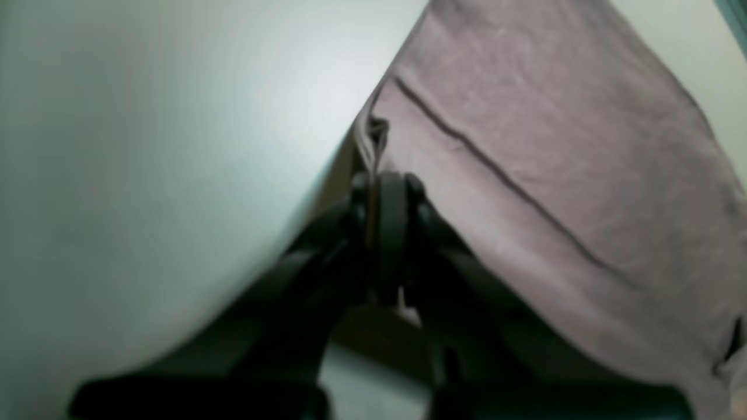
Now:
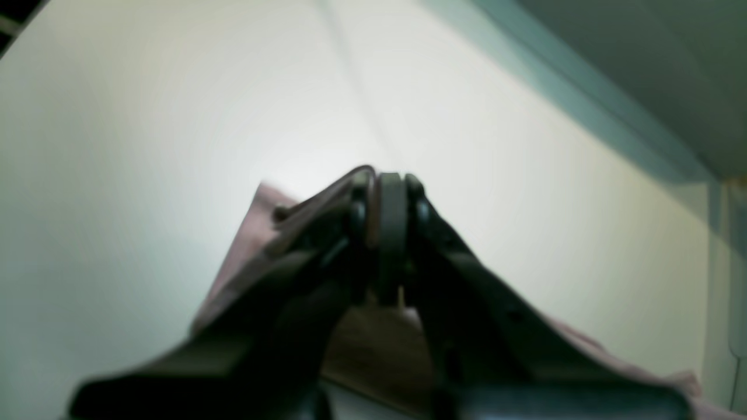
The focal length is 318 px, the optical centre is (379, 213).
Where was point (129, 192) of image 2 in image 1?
out of view
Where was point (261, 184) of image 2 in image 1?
out of view
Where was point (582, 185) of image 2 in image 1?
[739, 66]
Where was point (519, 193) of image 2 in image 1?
[677, 49]
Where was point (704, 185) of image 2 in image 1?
out of view
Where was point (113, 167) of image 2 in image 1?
out of view
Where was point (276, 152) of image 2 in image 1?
out of view
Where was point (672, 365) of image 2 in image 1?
out of view
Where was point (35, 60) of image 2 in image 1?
out of view
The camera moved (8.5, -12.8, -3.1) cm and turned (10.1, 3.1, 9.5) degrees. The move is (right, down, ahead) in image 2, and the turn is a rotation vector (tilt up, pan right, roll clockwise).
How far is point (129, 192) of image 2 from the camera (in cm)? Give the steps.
Match in image 1: out of view, so can't triangulate
Depth by eye ≈ 24.1 cm
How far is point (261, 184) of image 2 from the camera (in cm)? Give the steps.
Match in image 1: out of view, so can't triangulate
Depth by eye ≈ 27.9 cm
